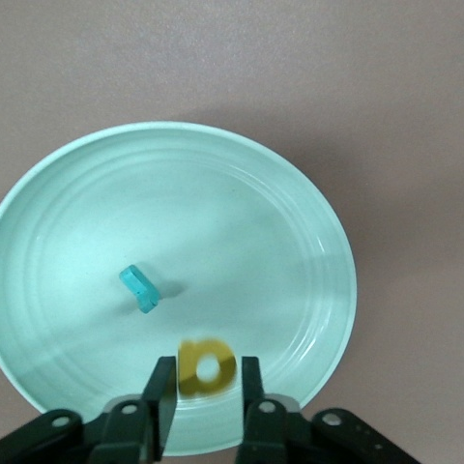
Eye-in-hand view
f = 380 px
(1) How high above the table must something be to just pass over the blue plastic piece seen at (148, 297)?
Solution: Its top is 1.8 centimeters up.
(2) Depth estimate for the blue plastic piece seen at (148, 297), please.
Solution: 20.4 centimeters or so.
